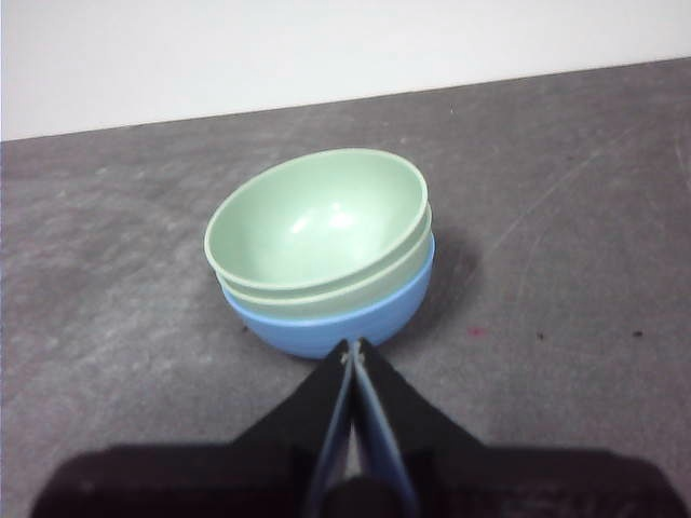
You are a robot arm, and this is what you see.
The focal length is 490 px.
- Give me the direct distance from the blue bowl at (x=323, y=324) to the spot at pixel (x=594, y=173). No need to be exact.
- 12 inches
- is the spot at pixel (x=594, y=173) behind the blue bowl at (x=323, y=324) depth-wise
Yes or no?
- yes
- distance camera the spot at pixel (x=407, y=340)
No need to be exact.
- 12 inches
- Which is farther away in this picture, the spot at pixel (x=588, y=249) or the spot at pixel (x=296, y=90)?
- the spot at pixel (x=296, y=90)
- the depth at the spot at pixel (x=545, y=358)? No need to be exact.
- 11 inches
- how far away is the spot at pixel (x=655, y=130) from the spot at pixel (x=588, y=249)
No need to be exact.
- 9 inches
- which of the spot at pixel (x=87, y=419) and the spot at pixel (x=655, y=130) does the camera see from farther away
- the spot at pixel (x=655, y=130)
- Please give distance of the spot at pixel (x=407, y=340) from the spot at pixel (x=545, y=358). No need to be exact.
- 3 inches
